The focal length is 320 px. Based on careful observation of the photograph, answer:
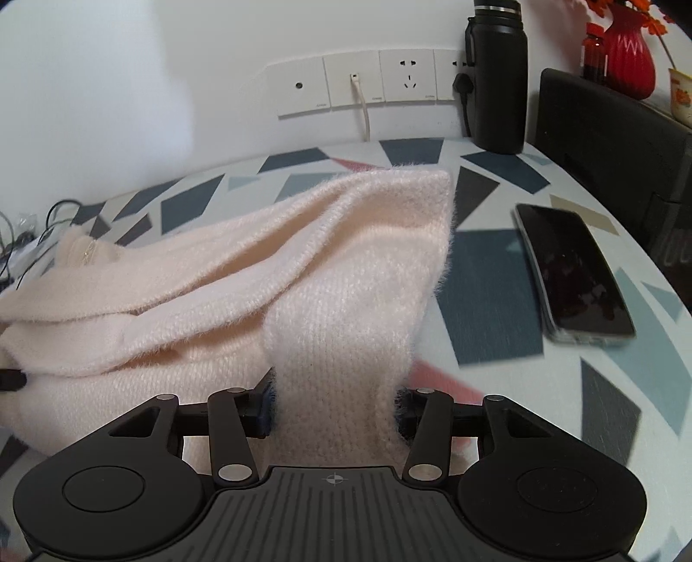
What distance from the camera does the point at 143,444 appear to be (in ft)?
0.197

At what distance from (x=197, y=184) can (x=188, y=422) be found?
0.475 meters

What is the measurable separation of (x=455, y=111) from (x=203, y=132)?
1.383 ft

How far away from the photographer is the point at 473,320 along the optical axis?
0.666ft

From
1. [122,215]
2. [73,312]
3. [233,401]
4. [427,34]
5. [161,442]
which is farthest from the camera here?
[122,215]

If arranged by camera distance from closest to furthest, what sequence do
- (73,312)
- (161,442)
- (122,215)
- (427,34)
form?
(161,442)
(73,312)
(427,34)
(122,215)

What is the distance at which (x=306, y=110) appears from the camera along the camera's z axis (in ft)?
1.464

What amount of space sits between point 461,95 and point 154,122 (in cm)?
51.9

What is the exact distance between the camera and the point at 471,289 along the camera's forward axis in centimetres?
22.3

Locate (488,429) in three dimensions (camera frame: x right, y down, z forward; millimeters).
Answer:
(41, 33, 72)

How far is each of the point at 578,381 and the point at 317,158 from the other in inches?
16.87

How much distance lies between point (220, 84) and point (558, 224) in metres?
0.506

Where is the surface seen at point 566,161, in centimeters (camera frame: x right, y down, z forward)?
(35.5, -21.1, 35.4)

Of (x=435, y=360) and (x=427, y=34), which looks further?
(x=427, y=34)

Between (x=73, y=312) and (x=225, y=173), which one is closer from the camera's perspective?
(x=73, y=312)

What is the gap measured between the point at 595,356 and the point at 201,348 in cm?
24.2

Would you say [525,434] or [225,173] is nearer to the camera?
[525,434]

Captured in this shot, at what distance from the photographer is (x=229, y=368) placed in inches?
5.47

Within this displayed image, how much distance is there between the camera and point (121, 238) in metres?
0.385

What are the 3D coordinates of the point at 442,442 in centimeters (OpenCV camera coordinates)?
(2.6, 3.2, 6.7)

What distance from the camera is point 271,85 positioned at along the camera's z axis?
1.366ft

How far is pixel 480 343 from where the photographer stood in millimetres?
190

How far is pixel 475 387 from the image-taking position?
0.169 metres
